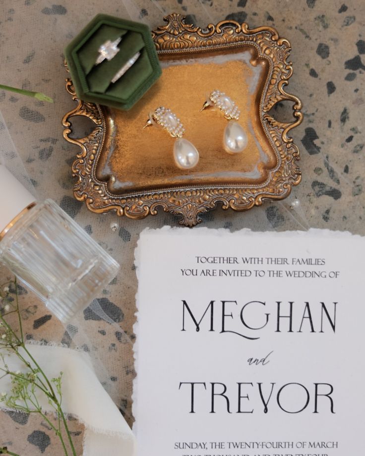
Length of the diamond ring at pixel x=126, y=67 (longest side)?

About 0.020 metres

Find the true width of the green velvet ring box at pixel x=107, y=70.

About 0.046 metres

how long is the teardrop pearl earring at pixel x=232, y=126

About 0.034 metres

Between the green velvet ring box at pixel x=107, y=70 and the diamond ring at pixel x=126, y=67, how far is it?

About 0.009 metres

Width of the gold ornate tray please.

About 0.131 metres

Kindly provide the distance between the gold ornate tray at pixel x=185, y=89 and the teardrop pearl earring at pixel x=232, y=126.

About 0.033 metres

